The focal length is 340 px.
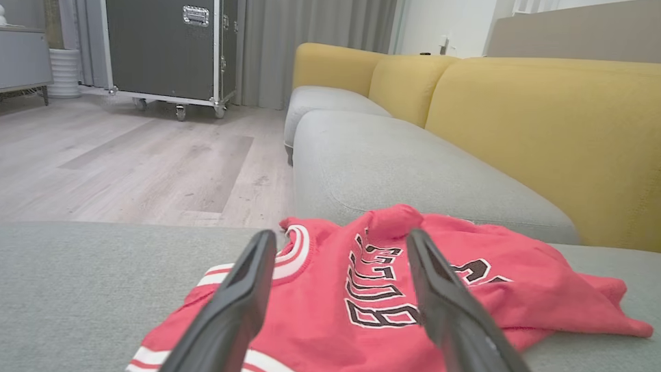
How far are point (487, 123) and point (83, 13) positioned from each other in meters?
3.553

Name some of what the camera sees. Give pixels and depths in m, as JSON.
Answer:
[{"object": "garment", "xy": [339, 335], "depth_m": 0.217}, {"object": "black wheeled case", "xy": [165, 27], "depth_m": 2.252}]

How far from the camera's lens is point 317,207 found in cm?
66.8

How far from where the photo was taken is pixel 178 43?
229.3 cm

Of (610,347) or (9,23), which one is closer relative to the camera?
(610,347)

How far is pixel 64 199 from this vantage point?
1.163 meters

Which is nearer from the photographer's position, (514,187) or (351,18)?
(514,187)

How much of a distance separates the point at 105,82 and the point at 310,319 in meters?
3.772

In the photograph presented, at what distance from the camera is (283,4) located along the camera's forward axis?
328.1cm

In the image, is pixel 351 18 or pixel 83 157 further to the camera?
pixel 351 18

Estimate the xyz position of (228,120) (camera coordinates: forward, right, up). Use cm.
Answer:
(268.7, -79.2, 50.3)

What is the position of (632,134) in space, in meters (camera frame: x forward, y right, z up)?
(0.652, 0.611, 0.105)

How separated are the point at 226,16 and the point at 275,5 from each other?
923 millimetres

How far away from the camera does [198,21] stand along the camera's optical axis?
226.6 cm

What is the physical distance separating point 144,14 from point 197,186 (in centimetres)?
149.4

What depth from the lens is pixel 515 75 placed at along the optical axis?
3.488 feet

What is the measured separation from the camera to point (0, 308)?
23.3cm

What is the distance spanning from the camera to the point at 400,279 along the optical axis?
30.2 centimetres
